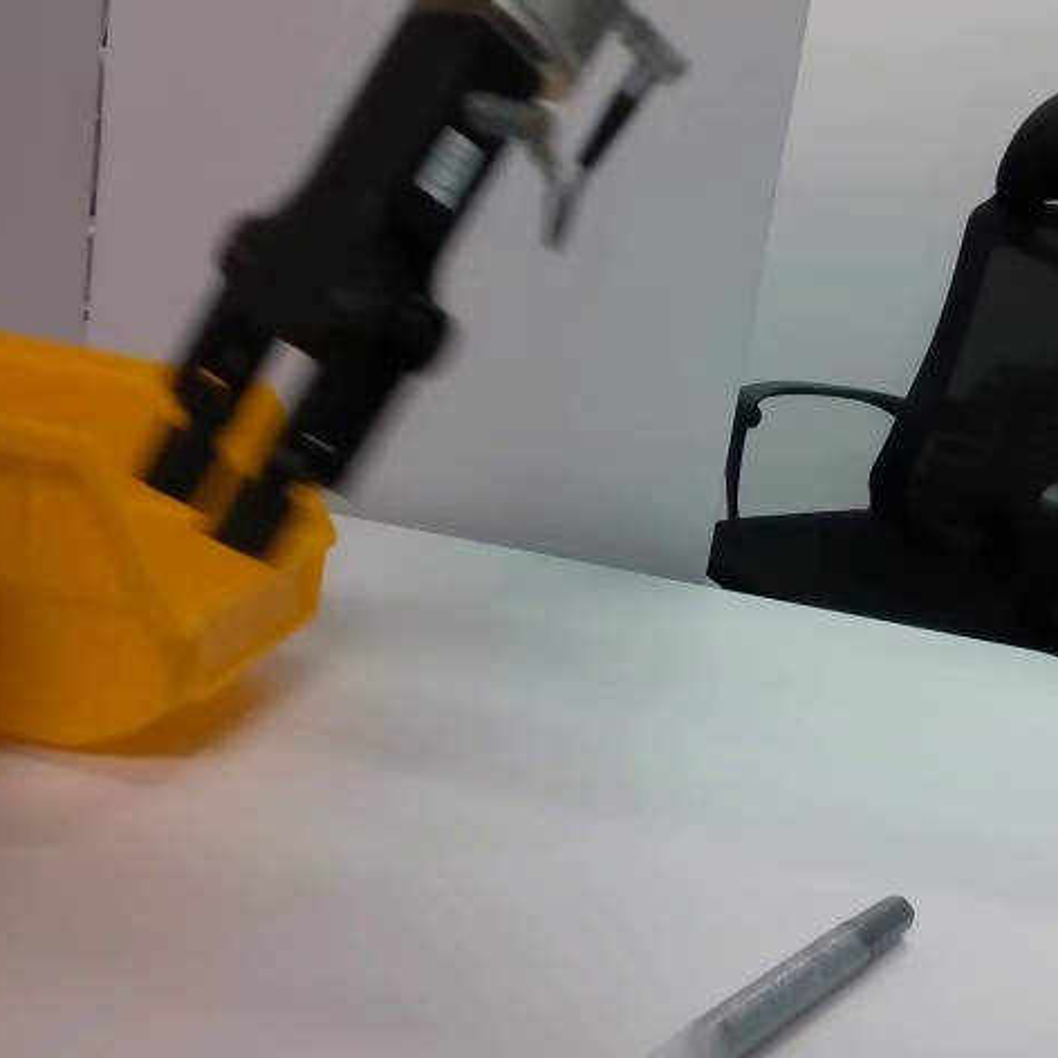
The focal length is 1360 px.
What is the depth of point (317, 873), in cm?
43.9
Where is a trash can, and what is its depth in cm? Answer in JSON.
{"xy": [99, 583], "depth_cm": 46.1}
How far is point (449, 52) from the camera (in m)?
0.410
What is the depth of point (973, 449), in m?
2.259
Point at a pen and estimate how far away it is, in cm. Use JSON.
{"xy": [787, 987], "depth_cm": 39.2}
